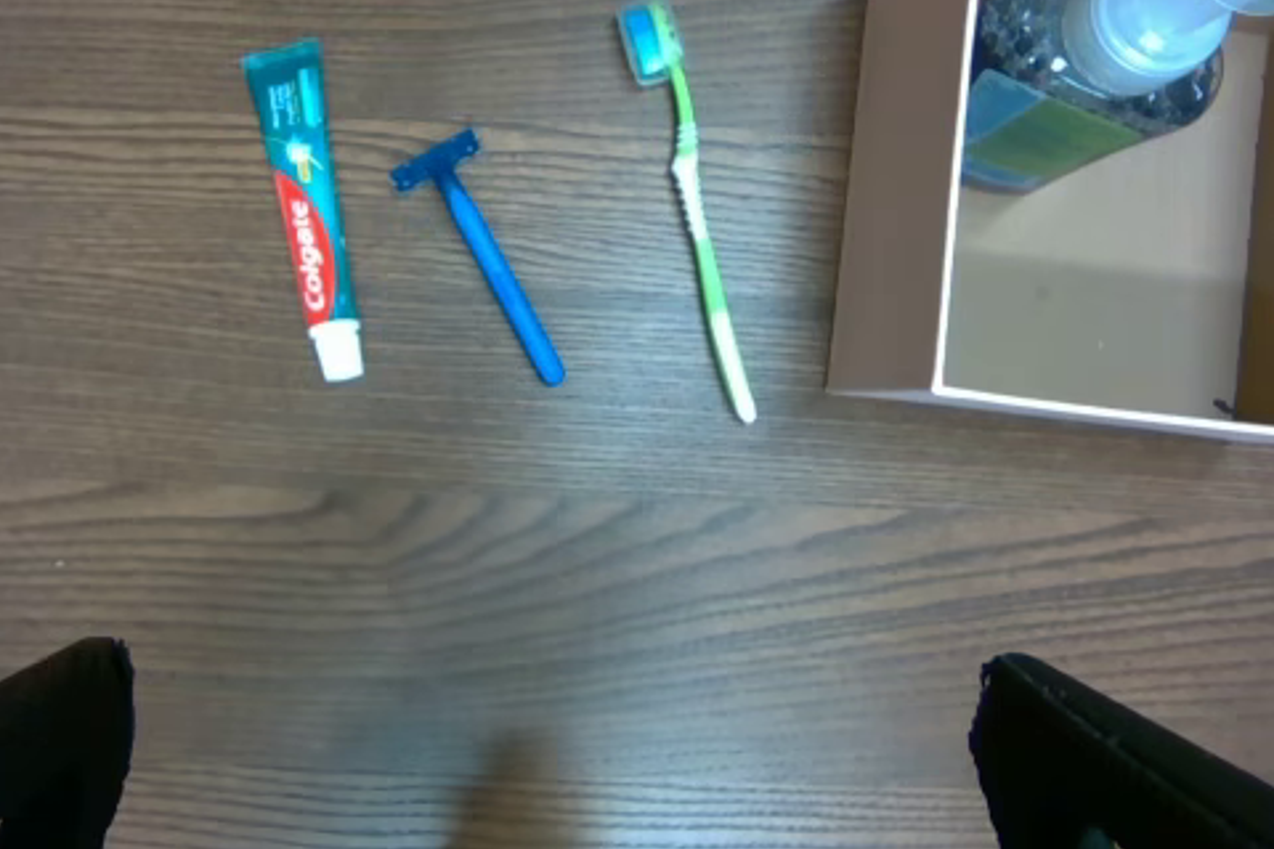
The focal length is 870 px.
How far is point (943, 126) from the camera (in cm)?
28.7
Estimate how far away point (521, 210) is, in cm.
37.5
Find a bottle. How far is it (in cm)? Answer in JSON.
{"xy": [1097, 67], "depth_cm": 26.3}
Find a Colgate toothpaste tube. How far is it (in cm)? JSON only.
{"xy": [282, 72], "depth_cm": 36.7}
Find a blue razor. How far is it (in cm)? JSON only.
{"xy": [436, 163], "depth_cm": 36.4}
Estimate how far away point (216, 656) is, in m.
0.367
